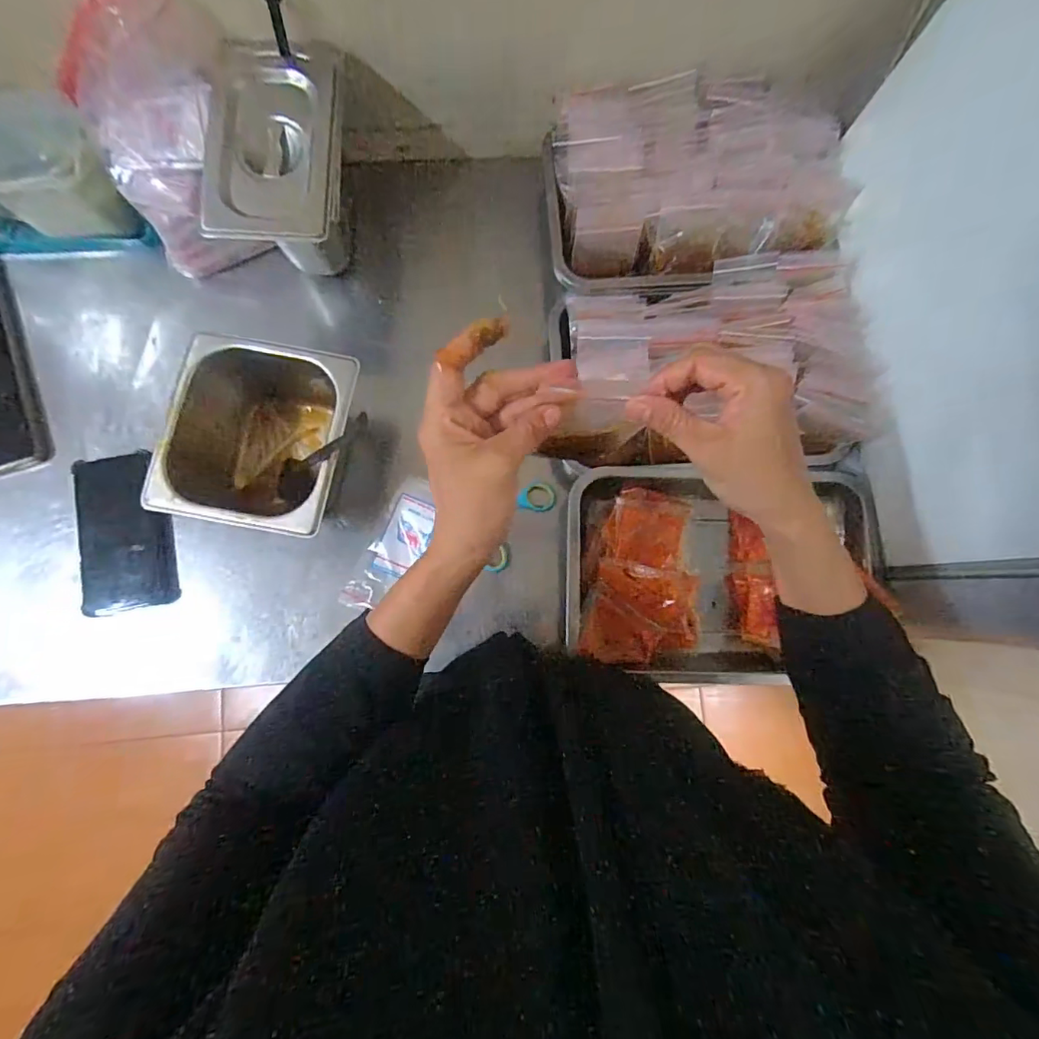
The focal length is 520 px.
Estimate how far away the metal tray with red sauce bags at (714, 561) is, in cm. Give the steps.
Opposite edges: (566, 573), (876, 573)
Actual size across the line of sight ≈ 32.3 cm
Size in the image = 876 - 566 = 310 px
Depth = focal length * actual size / size in the image = 520 * 32.3 / 310 = 54.2 cm
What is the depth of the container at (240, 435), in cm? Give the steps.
Opposite edges: (270, 344), (230, 526)
Actual size across the line of sight ≈ 18.6 cm
Size in the image = sqrt((270 - 230)^2 + (526 - 344)^2) = 186 px
Depth = focal length * actual size / size in the image = 520 * 18.6 / 186 = 52.0 cm
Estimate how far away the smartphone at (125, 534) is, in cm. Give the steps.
Opposite edges: (114, 456), (132, 610)
Actual size across the line of sight ≈ 16.2 cm
Size in the image = sqrt((132 - 114)^2 + (610 - 456)^2) = 155 px
Depth = focal length * actual size / size in the image = 520 * 16.2 / 155 = 54.3 cm
